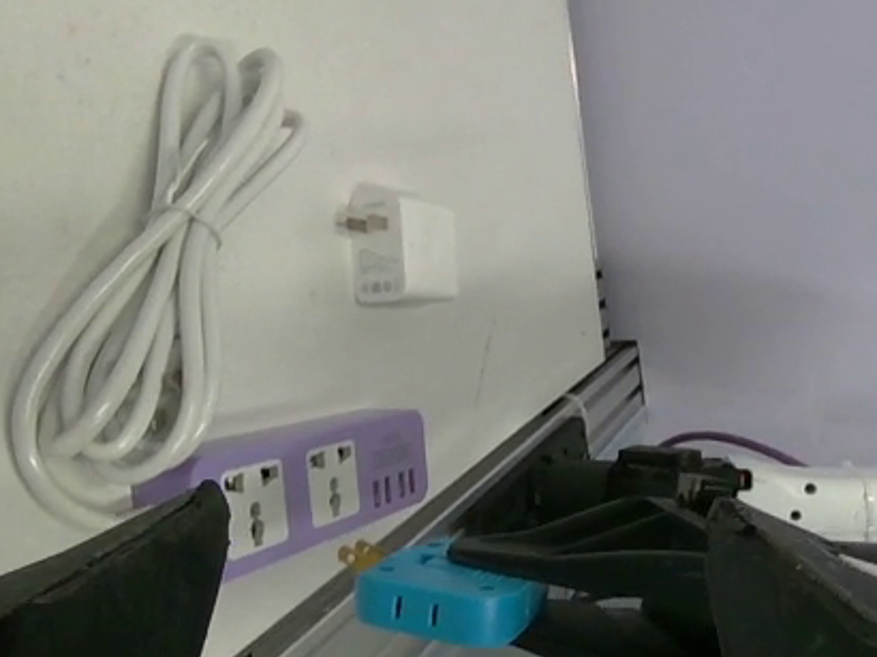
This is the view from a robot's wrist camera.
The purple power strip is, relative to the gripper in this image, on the left.
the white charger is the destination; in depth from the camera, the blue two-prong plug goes farther
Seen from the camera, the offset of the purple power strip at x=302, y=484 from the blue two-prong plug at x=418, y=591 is 0.06 meters to the left, 0.03 meters up and 0.09 meters forward.
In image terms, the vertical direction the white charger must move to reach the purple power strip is down.
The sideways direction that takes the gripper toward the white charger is left.
